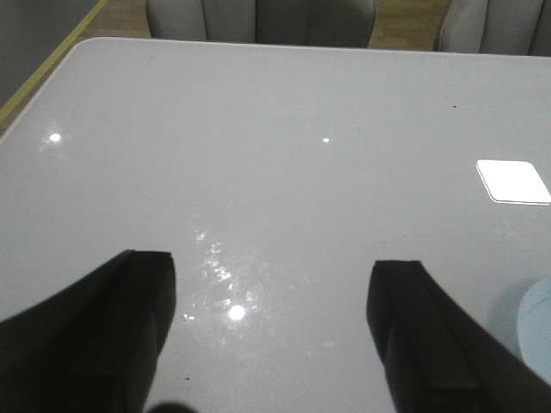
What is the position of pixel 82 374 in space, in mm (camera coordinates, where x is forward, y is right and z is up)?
(71, -32, -31)

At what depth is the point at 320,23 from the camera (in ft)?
3.17

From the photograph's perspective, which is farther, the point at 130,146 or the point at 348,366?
the point at 130,146

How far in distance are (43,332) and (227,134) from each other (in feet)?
1.69

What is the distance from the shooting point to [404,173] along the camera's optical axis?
1.732 feet

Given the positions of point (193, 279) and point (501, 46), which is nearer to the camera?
point (193, 279)

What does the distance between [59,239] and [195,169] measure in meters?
0.17

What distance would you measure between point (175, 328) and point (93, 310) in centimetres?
30.7

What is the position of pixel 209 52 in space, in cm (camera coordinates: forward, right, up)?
(74.9, -11.8, 23.9)

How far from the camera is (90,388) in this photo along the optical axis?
0.233 feet

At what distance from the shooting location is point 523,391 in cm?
6.8

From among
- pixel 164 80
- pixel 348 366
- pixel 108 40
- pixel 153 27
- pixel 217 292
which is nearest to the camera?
pixel 348 366

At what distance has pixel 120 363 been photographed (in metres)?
0.07

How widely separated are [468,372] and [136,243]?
407 mm

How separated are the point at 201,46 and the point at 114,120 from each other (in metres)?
0.25

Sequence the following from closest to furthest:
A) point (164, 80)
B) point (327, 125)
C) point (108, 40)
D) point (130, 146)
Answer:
point (130, 146) → point (327, 125) → point (164, 80) → point (108, 40)

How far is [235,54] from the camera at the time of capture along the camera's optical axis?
74.4 centimetres

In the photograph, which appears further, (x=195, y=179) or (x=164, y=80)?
(x=164, y=80)

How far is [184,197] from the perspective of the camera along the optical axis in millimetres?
488

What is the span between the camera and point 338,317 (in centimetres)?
38.4

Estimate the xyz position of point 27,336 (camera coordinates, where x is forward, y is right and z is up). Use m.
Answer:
(0.073, -0.043, -0.026)

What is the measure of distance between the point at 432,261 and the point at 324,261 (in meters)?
0.11

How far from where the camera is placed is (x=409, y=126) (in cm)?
59.9
